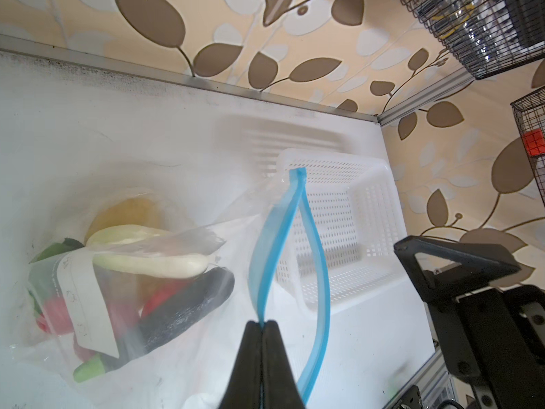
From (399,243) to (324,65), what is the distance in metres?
0.47

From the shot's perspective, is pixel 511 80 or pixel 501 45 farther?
pixel 511 80

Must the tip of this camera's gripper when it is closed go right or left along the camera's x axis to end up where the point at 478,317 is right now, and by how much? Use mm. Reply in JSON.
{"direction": "right", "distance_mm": 156}

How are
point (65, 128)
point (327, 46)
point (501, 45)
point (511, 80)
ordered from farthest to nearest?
point (511, 80)
point (327, 46)
point (65, 128)
point (501, 45)

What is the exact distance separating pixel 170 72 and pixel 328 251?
1.573 feet

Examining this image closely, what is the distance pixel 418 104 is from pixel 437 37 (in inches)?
23.54

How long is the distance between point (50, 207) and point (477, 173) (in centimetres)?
94.6

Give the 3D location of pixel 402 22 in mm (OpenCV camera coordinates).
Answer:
(248, -325, 445)

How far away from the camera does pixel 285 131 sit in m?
0.54

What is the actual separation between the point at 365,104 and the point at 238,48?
46.7cm

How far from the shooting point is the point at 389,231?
561 mm

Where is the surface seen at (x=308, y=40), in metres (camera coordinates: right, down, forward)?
(0.067, -0.291, 0.434)

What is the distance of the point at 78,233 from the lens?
0.29m

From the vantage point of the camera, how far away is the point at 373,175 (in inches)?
22.83

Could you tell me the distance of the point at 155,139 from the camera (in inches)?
14.53

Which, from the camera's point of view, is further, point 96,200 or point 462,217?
point 462,217

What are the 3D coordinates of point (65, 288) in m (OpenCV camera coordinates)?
(-0.175, 0.066, 0.184)

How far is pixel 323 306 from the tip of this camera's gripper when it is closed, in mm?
87

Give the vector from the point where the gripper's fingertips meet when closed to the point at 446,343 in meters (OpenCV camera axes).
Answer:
(0.136, 0.047, 0.084)

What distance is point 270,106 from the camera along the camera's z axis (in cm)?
52.9

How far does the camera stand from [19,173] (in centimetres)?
26.8

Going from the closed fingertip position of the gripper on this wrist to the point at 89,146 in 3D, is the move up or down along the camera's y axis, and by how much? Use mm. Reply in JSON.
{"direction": "up", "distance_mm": 128}

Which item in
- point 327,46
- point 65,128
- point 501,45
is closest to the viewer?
point 501,45

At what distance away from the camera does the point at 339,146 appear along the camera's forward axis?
2.121ft

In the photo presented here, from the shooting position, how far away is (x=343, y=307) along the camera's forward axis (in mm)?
391

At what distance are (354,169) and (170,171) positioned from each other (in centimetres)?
40.0

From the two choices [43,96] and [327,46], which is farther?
[327,46]
